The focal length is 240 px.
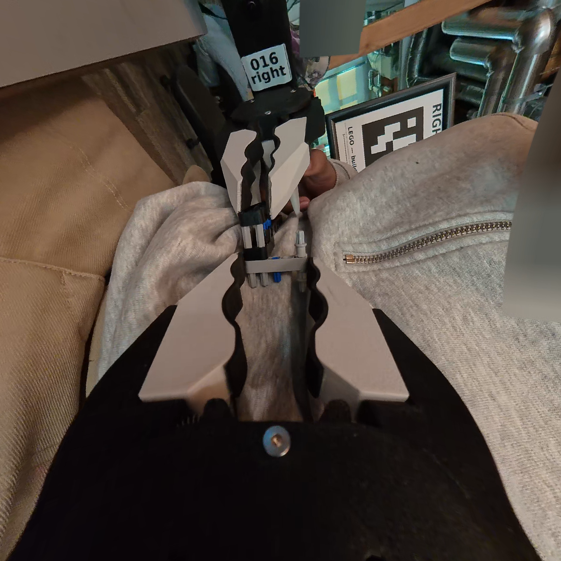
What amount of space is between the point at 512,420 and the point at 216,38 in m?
2.081

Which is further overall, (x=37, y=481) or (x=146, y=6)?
(x=146, y=6)

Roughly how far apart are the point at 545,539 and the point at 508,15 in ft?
10.087

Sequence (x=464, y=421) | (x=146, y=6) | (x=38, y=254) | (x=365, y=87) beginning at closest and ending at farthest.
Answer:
1. (x=464, y=421)
2. (x=38, y=254)
3. (x=146, y=6)
4. (x=365, y=87)

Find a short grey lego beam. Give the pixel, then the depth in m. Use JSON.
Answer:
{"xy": [282, 264], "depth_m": 0.144}

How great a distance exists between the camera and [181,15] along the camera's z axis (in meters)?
0.339

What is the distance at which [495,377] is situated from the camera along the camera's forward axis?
9.7 centimetres

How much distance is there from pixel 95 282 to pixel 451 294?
188 mm

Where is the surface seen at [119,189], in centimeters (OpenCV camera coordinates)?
(-12.6, -7.1, 18.4)

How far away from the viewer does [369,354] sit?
0.074m

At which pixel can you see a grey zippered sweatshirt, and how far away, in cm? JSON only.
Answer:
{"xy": [425, 273], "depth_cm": 12.8}

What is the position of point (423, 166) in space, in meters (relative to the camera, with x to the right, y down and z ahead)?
(0.104, -0.083, 0.172)

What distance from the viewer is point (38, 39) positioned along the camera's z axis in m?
0.125

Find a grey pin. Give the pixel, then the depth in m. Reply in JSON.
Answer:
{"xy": [300, 241], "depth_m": 0.141}

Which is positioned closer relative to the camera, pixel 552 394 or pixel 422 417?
pixel 422 417

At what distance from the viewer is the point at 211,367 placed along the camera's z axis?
69mm

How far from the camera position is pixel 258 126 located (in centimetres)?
20.4

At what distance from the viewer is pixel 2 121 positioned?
0.136 m

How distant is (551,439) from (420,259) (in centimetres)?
8.6

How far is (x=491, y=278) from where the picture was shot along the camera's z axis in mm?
116
